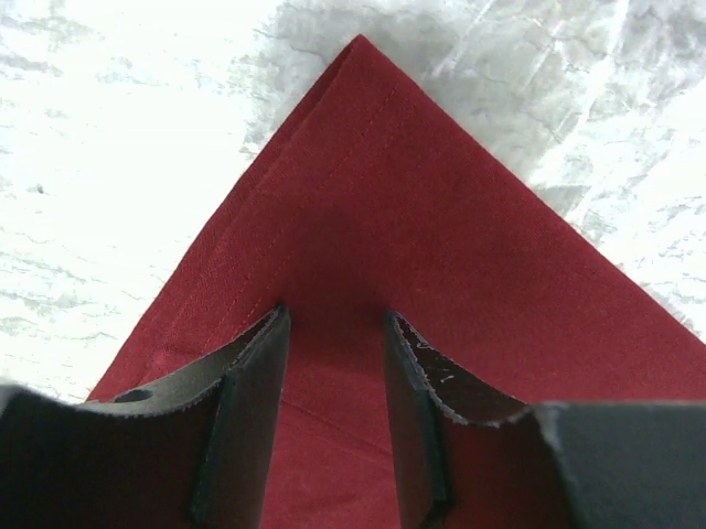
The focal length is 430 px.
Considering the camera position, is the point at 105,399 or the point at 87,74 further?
the point at 105,399

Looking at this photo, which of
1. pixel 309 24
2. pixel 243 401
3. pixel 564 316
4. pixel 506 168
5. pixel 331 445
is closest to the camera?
pixel 243 401

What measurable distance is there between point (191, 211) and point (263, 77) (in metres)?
0.046

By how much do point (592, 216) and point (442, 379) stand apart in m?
0.093

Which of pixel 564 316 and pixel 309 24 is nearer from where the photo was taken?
pixel 309 24

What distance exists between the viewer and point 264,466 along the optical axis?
115mm

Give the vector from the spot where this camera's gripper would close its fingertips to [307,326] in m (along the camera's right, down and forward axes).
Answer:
(-0.010, 0.004, 0.005)

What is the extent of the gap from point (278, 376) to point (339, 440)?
6.3 cm

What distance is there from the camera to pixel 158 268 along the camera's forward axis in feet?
0.467

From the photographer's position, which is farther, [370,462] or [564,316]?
[370,462]

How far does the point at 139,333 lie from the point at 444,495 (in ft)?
0.417

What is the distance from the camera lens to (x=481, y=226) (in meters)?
0.142

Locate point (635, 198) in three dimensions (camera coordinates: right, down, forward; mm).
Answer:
(94, -23, 142)

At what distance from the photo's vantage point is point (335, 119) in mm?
124

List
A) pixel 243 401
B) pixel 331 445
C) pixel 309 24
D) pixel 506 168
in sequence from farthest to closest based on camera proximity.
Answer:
pixel 331 445 → pixel 506 168 → pixel 309 24 → pixel 243 401

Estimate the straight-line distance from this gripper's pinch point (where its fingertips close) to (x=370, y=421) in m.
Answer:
0.055

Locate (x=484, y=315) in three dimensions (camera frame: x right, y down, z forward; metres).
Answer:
(0.049, 0.018, 0.158)

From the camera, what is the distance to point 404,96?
12.2 cm

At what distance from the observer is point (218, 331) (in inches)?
6.01

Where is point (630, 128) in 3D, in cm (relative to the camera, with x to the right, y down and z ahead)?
(8.6, -4.3, 13.1)

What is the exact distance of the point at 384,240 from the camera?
14.2 cm

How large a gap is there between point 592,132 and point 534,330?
73 mm

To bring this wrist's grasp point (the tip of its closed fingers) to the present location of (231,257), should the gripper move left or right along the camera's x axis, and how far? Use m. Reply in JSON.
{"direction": "left", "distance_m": 0.033}

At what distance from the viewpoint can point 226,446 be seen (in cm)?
8.0

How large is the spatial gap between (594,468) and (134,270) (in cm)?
14.4

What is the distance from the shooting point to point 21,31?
11.0cm

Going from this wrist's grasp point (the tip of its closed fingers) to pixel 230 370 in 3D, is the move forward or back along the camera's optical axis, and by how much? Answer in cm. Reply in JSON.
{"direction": "back", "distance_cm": 6.0}
